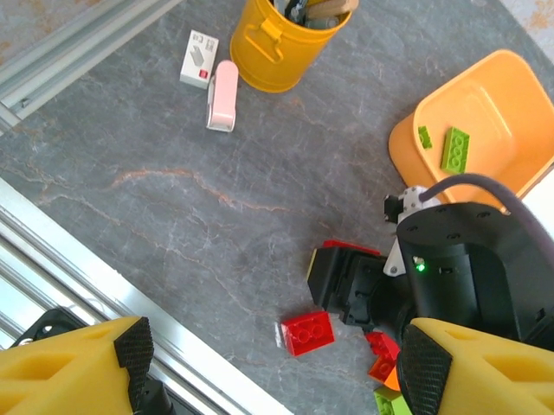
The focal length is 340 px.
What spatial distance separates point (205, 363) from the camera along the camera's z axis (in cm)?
32.9

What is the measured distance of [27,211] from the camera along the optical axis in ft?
0.988

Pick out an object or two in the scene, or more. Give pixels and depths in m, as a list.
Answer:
- yellow pencil cup (281,44): 0.309 m
- small white box (200,59): 0.359 m

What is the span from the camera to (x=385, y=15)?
477 millimetres

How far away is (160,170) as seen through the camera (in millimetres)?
343

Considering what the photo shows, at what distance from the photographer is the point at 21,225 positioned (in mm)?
299

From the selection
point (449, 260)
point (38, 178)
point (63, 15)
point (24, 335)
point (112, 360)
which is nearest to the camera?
point (112, 360)

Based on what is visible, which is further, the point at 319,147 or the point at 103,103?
the point at 319,147

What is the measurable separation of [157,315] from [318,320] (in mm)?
161

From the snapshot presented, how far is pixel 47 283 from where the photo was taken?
29.8 centimetres

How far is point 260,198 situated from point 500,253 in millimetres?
249

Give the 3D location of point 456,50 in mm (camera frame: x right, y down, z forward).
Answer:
(280, -240, 513)

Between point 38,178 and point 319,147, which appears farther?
point 319,147

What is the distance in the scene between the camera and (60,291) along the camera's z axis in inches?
11.82

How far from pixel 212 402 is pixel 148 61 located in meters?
0.351

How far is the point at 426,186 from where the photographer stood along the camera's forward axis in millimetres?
397

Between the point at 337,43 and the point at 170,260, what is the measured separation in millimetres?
341

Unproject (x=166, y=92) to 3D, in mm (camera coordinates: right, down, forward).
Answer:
(-112, -123, 357)
